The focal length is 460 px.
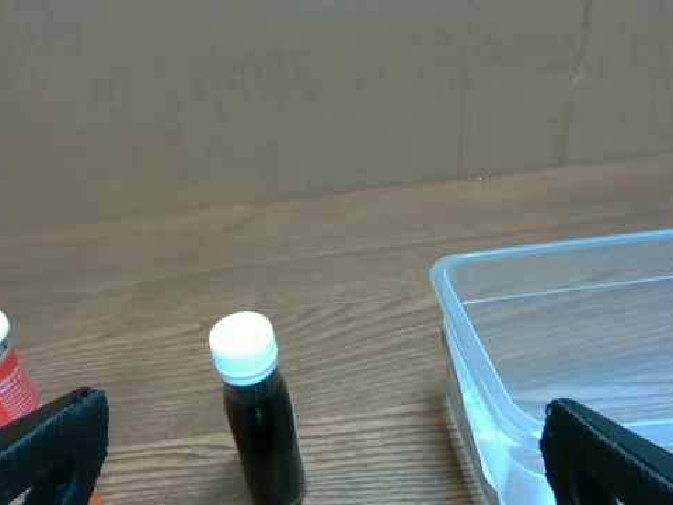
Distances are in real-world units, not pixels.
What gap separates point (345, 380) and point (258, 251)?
0.714 feet

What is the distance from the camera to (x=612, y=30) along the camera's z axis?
55.7cm

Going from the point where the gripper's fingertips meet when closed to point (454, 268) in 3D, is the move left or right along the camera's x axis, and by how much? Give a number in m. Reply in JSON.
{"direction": "right", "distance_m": 0.072}

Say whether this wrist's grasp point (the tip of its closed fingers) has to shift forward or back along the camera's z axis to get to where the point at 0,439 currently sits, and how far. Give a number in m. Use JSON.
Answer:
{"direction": "back", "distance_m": 0.028}

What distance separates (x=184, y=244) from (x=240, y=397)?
1.190ft

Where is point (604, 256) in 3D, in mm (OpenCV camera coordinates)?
(161, 2, 275)

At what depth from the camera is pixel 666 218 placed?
490 millimetres

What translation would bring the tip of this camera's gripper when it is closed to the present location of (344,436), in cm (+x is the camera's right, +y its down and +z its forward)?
(0.8, 8.2, 19.1)

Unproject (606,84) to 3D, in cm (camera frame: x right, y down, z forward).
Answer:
(34.7, -21.6, 59.0)

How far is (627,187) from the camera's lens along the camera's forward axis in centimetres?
56.2

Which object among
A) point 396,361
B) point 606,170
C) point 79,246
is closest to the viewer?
point 396,361

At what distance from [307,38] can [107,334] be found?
0.384 meters

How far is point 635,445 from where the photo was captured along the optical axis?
0.073m

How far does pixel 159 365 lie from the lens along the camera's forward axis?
0.355m

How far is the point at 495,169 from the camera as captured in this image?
63.4cm

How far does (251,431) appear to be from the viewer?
211 mm

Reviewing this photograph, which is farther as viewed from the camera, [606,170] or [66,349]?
[606,170]

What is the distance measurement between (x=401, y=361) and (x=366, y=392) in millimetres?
39

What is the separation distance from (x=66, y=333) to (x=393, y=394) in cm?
29.7

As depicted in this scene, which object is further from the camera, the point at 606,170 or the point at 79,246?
the point at 606,170

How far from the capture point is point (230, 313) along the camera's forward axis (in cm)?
40.9

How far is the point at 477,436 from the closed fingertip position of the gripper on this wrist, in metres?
0.144

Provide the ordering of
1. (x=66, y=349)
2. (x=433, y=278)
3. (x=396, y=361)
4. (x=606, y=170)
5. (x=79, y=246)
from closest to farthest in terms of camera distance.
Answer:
(x=433, y=278) < (x=396, y=361) < (x=66, y=349) < (x=79, y=246) < (x=606, y=170)

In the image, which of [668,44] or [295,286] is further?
[668,44]

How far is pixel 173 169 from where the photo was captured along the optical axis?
58.6 cm

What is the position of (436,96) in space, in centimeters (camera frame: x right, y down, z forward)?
(12.6, -19.6, 57.5)

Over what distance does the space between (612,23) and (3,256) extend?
79.6 cm
